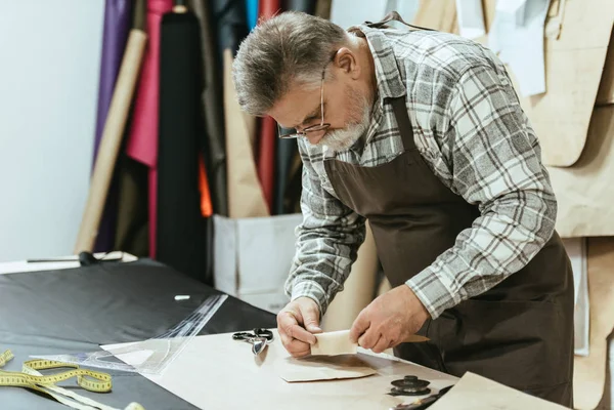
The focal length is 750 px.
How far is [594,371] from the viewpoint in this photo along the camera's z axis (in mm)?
2424

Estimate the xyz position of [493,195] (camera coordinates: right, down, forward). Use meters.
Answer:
(0.34, -0.02, 1.37)

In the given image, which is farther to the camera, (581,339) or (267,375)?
(581,339)

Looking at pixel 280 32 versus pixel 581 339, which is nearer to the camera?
pixel 280 32

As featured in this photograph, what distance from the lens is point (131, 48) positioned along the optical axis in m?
3.29

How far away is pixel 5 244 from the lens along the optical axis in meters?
3.34

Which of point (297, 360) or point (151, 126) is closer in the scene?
point (297, 360)

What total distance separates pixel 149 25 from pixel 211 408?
2464mm

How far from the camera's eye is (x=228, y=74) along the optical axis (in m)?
3.29

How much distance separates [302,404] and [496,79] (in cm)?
69

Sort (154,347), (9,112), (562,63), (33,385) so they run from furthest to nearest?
(9,112)
(562,63)
(154,347)
(33,385)

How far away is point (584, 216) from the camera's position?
2.34 meters

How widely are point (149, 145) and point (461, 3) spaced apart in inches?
58.8

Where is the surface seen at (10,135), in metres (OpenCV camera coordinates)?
(-1.30, -0.30, 3.30)

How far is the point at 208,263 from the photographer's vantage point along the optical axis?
3.47m

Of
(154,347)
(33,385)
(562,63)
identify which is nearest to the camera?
(33,385)

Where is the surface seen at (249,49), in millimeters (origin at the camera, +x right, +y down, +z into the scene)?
(-108, -290, 1410)

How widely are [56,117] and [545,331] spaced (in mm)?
2542

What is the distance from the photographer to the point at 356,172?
155 centimetres

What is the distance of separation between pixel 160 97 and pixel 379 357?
83.9 inches

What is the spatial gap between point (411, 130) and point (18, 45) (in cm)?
238

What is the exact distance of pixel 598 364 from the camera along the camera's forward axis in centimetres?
242

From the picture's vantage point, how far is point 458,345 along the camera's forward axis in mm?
1582
